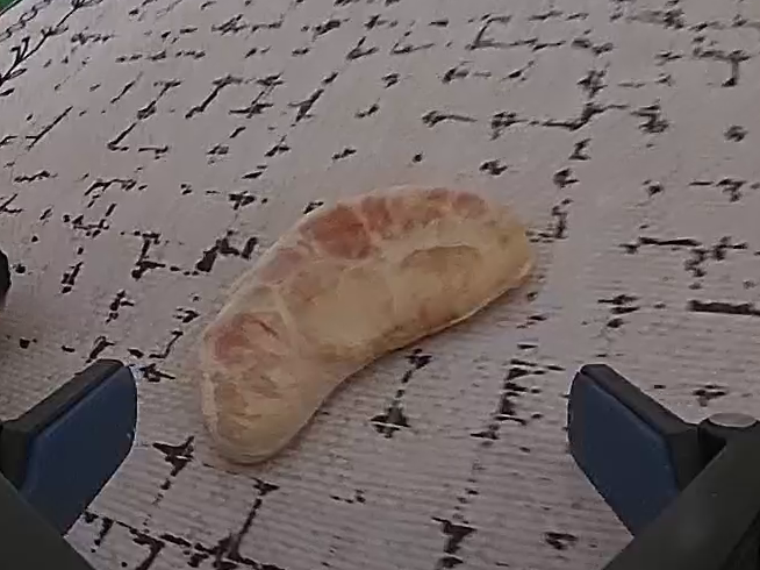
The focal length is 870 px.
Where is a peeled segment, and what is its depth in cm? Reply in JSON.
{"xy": [372, 272], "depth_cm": 20.2}
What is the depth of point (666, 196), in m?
0.21
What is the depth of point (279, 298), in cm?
20.0
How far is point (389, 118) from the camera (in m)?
0.27
